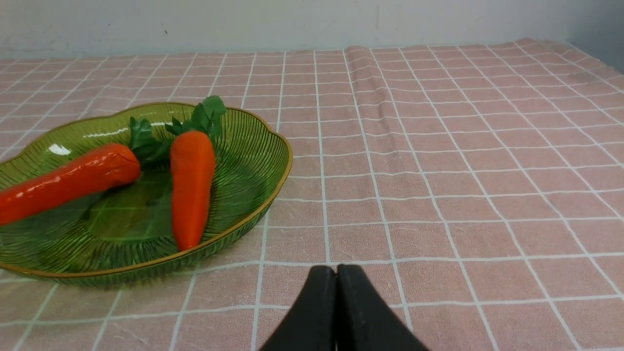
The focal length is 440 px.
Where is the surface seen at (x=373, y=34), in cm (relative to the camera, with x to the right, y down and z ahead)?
(8.4, -23.8, 70.9)

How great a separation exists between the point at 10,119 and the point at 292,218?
40.4 centimetres

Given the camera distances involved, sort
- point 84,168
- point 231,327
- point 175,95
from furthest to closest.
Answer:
point 175,95
point 84,168
point 231,327

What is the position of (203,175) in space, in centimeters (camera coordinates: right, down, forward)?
(-9.5, -0.7, 35.8)

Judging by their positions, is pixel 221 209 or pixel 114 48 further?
pixel 114 48

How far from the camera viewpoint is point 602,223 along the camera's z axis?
13.79 inches

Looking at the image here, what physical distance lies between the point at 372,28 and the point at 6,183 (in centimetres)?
54.0

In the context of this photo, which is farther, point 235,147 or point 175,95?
point 175,95

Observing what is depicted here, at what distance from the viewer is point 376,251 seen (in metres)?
0.33

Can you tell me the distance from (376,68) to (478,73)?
14.1 cm

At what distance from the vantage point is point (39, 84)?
24.58 inches

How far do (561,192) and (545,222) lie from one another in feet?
0.16

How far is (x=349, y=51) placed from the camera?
2.293ft

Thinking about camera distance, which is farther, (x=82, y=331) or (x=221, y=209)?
(x=221, y=209)

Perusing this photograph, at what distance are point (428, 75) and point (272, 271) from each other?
41.1 cm

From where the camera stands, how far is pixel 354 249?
0.33 meters

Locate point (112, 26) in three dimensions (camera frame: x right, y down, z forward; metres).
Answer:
(-0.325, -0.245, 0.691)

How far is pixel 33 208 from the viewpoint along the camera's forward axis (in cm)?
33.2

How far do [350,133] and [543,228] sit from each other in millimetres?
214

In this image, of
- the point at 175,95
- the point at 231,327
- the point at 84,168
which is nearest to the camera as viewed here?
the point at 231,327

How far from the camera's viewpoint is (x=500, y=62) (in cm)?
65.0

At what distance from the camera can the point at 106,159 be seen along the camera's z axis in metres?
0.38

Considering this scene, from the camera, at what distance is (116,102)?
1.861 ft
